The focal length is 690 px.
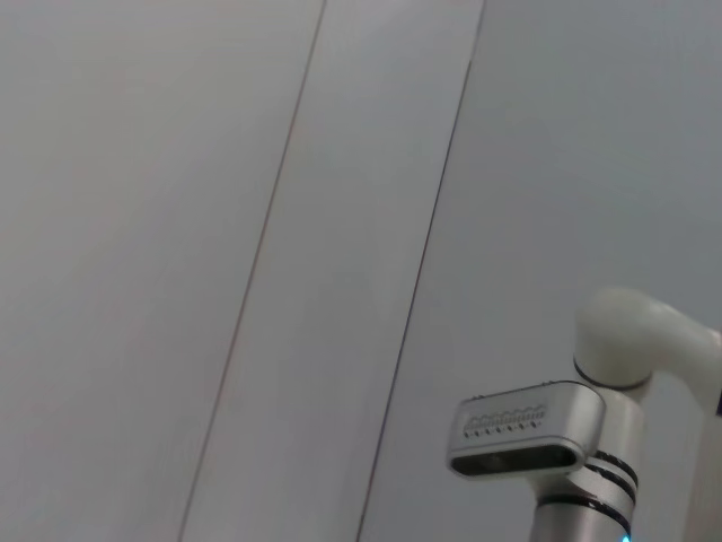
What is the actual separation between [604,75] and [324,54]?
1.521 ft

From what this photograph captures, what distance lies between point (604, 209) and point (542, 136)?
0.133m

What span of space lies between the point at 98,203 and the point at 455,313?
56.7 centimetres

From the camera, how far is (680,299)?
0.833 m

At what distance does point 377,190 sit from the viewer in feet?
2.619

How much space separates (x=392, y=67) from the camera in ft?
2.583

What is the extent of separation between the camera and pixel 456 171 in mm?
960

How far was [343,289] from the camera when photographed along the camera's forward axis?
2.501 feet

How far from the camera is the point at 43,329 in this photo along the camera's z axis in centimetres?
42.6

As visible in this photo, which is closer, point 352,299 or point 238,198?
point 238,198

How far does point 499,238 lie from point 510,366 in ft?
0.560

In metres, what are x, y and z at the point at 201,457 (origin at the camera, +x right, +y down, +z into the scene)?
(-0.128, 0.155, 0.582)

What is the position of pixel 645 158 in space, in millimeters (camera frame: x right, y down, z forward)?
(377, -149, 894)

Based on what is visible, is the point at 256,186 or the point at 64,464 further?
the point at 256,186

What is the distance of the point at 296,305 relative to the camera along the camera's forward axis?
0.679 metres

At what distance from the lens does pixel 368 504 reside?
0.921 m

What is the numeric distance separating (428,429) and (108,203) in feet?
1.898

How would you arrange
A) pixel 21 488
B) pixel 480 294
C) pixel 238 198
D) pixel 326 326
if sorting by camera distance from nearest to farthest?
pixel 21 488 < pixel 238 198 < pixel 326 326 < pixel 480 294

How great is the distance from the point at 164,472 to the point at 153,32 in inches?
12.92

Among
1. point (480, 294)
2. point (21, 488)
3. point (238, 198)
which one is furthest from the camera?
point (480, 294)

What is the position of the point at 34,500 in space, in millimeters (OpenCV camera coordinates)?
(-202, 144, 439)

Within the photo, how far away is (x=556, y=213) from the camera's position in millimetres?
908

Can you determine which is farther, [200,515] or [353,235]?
[353,235]
